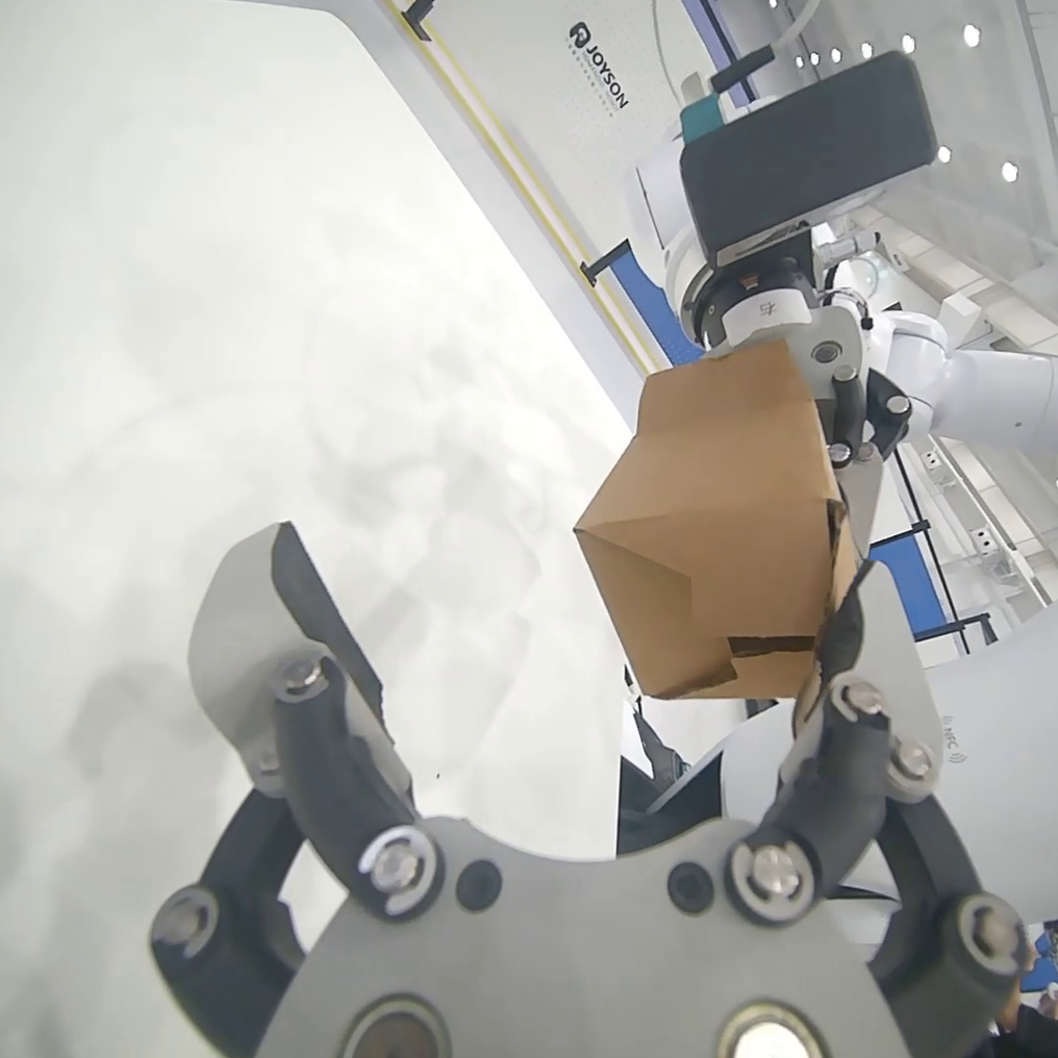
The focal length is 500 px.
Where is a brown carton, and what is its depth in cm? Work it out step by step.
Pixel: (713, 540)
Edge pixels: (592, 570), (841, 501)
Span in the image = √((841 - 592)² + (570 - 501)²) = 258 px
Real span ≈ 7.7 cm
Depth = focal length · real span / span in the image = 500 · 7.7 / 258 = 14.9 cm
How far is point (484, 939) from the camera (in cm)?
5.2
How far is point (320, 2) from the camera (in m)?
1.64
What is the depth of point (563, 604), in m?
0.43
